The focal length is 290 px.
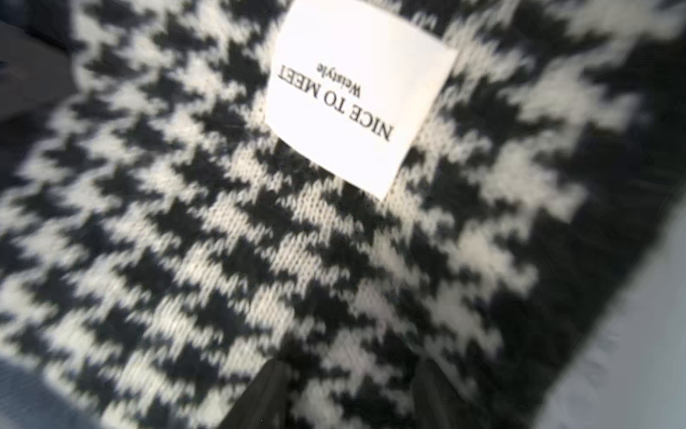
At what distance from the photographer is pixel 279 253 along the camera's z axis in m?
0.096

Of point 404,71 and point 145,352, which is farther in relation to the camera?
point 145,352

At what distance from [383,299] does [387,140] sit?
0.047m

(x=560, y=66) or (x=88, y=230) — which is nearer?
(x=560, y=66)

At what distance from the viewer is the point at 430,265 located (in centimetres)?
8.9

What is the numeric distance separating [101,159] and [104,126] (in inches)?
0.40

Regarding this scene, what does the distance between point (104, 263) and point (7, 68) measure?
58 millimetres

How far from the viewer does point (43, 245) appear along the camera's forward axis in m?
0.101

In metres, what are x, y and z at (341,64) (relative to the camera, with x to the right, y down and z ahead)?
(0.000, -0.038, 0.081)

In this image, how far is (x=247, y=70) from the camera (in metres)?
0.089

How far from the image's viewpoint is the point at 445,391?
0.077 m

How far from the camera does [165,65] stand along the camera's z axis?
0.093 m

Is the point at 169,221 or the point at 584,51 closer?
the point at 584,51

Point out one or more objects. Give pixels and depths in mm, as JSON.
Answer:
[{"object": "small white cloth label", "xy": [357, 91], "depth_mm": 81}]

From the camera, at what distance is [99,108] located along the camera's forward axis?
0.318 ft

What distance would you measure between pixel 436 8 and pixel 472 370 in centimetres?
9.7

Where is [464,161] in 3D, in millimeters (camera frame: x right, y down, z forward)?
(34, -14, 83)

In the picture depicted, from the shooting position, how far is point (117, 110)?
9.7cm
